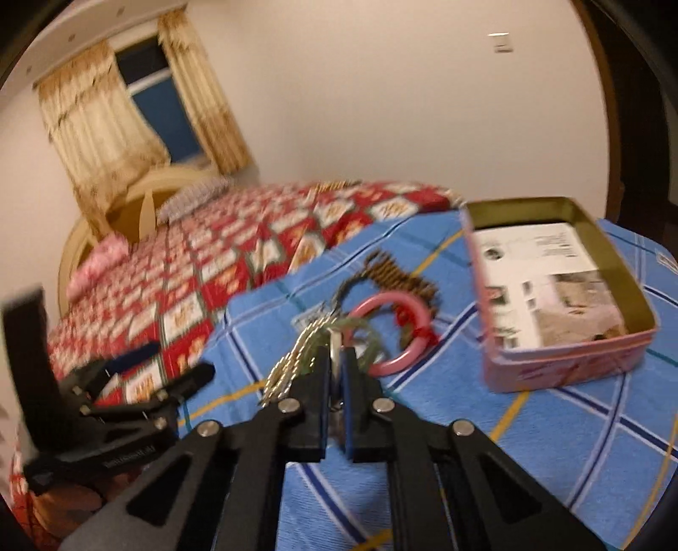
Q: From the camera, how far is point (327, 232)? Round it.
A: 0.42 meters.
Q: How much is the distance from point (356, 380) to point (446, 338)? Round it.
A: 0.13 meters.
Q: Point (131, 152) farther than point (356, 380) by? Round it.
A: 1.24 meters.
